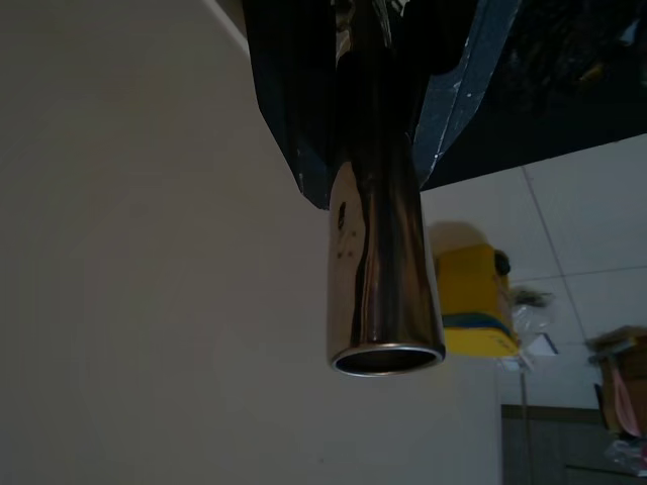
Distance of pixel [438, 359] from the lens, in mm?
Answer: 72 mm
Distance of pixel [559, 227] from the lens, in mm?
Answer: 1117 mm
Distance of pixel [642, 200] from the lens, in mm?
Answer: 977 mm
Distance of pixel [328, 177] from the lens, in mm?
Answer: 79 mm
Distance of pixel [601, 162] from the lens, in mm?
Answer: 912 mm
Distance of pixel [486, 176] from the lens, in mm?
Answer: 1003 mm
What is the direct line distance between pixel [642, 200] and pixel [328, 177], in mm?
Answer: 1201 mm
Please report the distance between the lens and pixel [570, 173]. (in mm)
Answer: 952 mm
